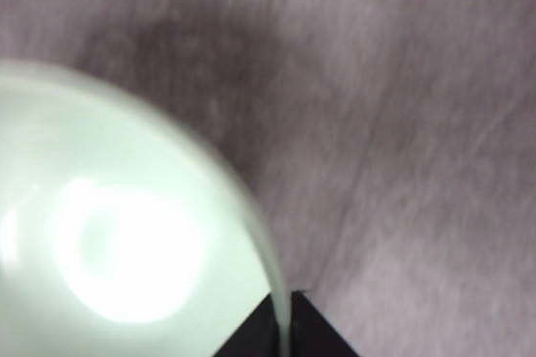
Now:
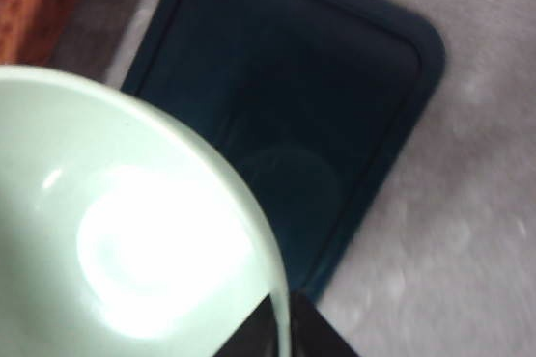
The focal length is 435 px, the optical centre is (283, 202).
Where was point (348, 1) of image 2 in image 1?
out of view
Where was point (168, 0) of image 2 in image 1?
out of view
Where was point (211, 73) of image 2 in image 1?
out of view
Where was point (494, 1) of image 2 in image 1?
out of view
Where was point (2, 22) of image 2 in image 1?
out of view
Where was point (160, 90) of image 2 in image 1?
out of view
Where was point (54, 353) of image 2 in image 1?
out of view
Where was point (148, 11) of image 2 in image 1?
out of view
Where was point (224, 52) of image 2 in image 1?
out of view
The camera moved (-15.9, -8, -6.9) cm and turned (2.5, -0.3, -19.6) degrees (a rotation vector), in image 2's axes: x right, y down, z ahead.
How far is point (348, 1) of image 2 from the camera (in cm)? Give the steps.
Match in image 1: out of view, so can't triangulate
Estimated depth: about 23.2 cm
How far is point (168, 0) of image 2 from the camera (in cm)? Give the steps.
Match in image 1: out of view, so can't triangulate
Estimated depth: about 25.2 cm
